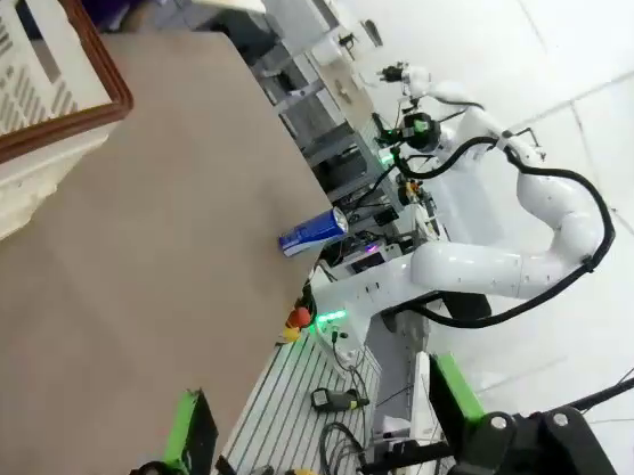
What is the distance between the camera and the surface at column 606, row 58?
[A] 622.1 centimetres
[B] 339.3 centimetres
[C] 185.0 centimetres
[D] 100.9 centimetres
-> B
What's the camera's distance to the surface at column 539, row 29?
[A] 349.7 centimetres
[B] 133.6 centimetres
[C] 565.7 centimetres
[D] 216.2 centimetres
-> A
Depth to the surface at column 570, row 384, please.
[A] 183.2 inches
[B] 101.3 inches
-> B
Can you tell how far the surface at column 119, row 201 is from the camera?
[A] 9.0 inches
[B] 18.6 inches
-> B
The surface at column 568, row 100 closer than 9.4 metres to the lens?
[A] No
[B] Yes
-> B
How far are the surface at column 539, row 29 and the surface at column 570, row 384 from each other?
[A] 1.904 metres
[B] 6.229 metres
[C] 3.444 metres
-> C
